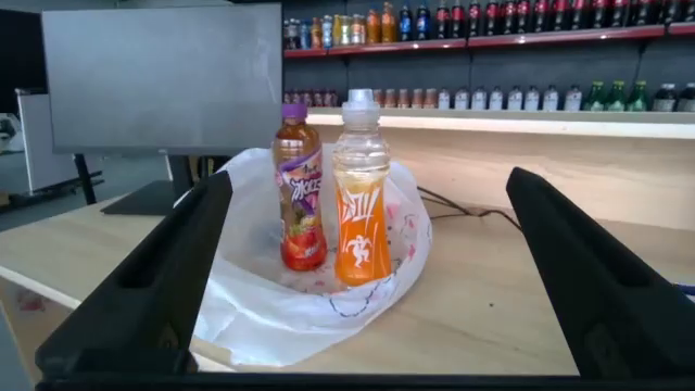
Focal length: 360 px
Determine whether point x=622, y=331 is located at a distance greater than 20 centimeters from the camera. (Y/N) N
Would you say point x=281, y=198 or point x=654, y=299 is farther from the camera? point x=281, y=198
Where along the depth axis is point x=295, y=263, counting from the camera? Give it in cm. 47.8
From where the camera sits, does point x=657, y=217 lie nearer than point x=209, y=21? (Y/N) Y
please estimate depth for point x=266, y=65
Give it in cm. 67.5
